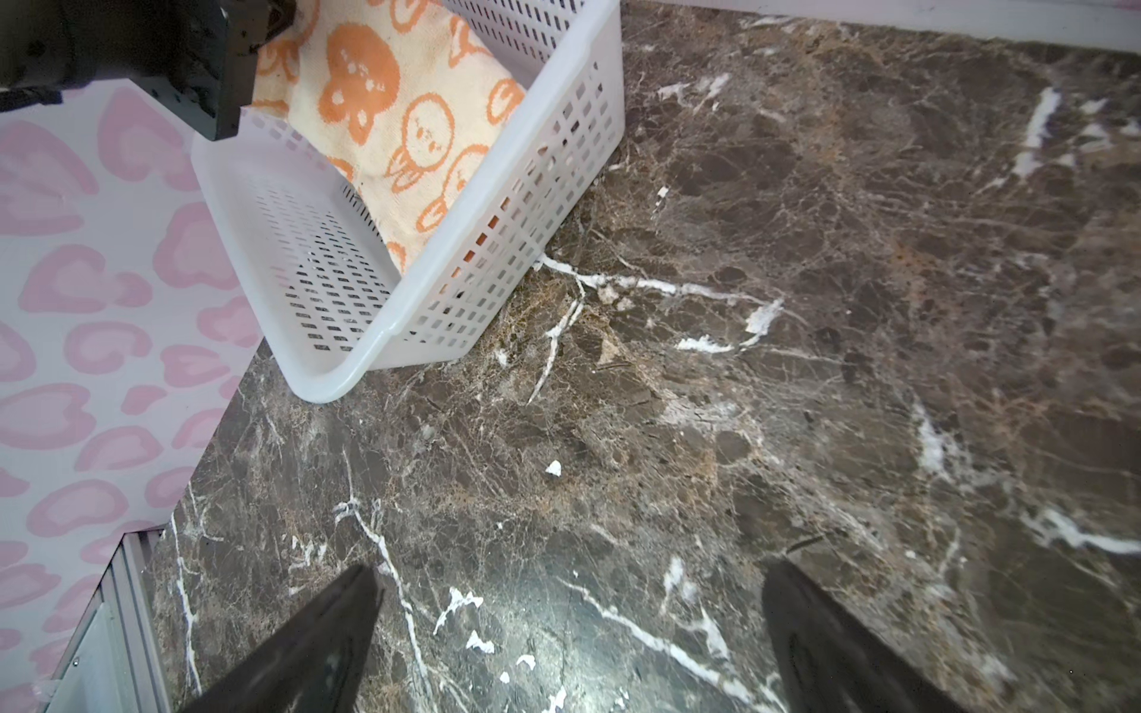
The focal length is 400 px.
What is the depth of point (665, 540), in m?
0.209
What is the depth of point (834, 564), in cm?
17.5
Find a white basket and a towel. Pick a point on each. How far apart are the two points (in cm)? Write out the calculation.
White basket: at (346, 320), depth ≈ 25.9 cm
Towel: at (382, 78), depth ≈ 26.2 cm
Difference across the image ≈ 15.1 cm
Depth difference = 26.2 - 25.9 = 0.3 cm
Distance = sqrt(difference across the image^2 + depth difference^2) = sqrt(15.1^2 + 0.3^2) = 15.1 cm
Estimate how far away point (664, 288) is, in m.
0.236
